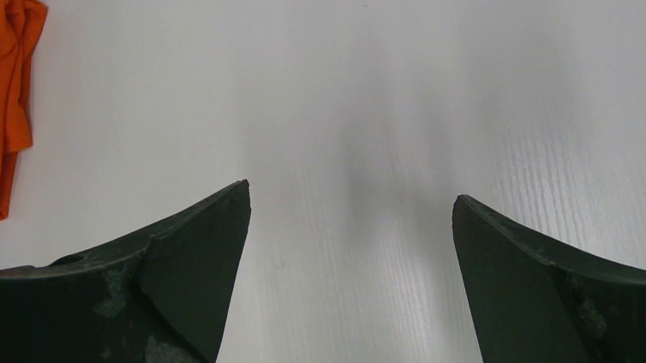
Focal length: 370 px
[INFO] L/R of the orange t-shirt located at <8, 98> w.r.t. gripper: Left
[INFO] the orange t-shirt located at <8, 98> forward offset from the gripper tips along the gripper's axis: 178 millimeters
